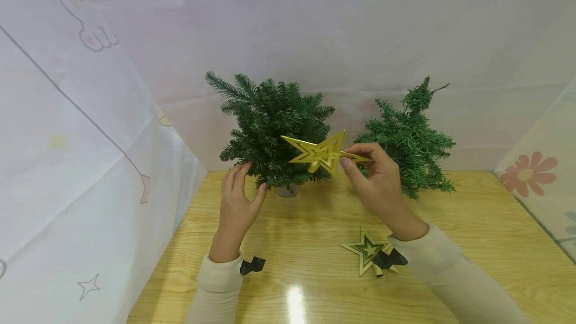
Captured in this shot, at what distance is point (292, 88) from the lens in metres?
0.413

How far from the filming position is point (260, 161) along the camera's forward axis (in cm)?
43.2

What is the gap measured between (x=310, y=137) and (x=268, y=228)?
0.318m

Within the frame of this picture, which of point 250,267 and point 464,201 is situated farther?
point 464,201

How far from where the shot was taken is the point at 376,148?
1.001 feet

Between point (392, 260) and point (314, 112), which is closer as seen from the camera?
point (392, 260)

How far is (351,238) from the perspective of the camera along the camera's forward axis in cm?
56.0

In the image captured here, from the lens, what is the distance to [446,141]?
1.501 ft

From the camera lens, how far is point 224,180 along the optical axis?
41.6cm

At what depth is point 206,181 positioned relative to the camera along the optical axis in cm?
75.4

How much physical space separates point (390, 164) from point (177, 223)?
23.89 inches

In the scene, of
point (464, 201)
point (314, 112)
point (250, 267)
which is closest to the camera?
point (250, 267)

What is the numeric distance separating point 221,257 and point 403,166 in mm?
421

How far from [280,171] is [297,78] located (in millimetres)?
238

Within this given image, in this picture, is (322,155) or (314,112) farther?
(314,112)

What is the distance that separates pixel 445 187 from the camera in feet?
1.642

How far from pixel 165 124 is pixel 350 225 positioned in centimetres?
58.4

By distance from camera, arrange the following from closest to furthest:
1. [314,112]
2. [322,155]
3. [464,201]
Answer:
[322,155], [314,112], [464,201]

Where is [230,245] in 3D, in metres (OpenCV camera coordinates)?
(-0.114, 0.164, 0.381)

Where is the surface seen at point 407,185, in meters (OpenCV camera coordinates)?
(0.258, 0.061, 0.489)

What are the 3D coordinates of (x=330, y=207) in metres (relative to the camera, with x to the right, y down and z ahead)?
(0.107, 0.153, 0.642)

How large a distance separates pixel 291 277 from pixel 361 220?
0.250m

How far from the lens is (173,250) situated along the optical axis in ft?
1.857
